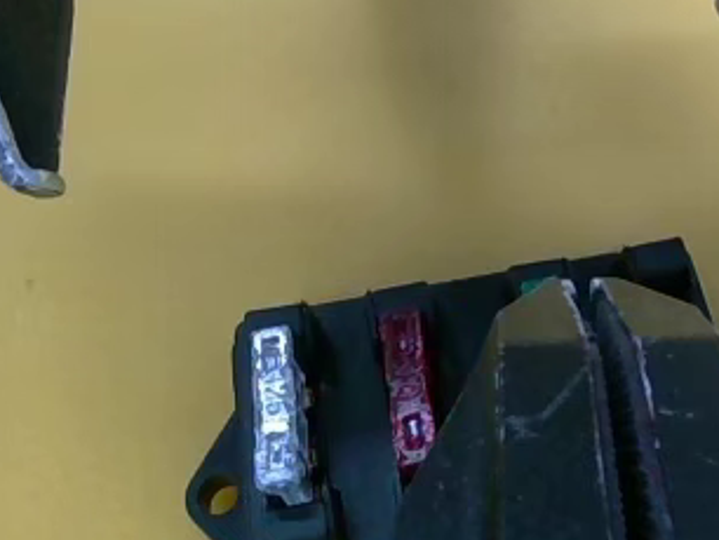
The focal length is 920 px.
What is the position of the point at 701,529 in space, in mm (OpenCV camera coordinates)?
(23, 18, 59)

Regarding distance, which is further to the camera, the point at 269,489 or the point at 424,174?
the point at 424,174

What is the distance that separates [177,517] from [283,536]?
0.088 ft

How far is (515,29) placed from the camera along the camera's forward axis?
0.164 m

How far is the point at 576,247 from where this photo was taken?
14.3 cm

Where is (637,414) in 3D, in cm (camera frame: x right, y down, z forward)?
(2.1, 1.1, 6.8)

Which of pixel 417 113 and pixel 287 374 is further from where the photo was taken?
pixel 417 113

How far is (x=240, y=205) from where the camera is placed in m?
0.154

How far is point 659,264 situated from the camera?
12.4 cm

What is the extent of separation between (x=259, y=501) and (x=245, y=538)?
0.57 inches

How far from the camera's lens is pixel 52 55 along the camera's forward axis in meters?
0.110

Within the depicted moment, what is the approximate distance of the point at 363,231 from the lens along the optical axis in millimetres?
150

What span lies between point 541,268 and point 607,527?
7.2 centimetres

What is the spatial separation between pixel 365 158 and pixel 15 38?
0.065 m

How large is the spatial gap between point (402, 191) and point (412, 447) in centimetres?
5.0

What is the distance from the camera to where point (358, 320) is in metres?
0.131

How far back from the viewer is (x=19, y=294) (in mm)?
151

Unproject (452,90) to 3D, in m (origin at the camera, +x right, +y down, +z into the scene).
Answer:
(0.016, -0.032, 0.160)

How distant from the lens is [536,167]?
0.151 meters
